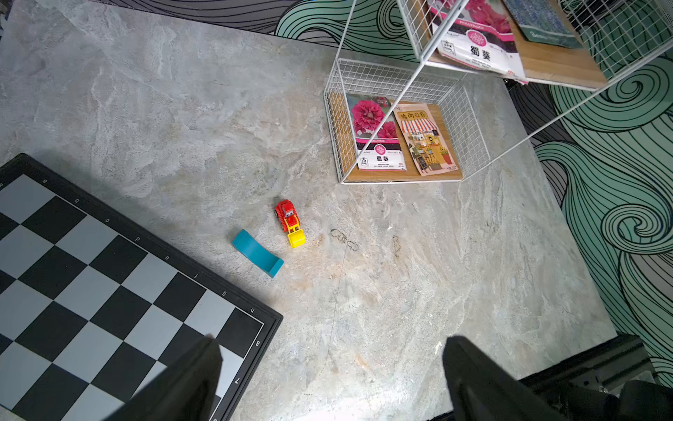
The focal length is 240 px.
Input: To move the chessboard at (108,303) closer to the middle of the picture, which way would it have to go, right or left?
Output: right
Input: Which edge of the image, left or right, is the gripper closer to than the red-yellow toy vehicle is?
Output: right
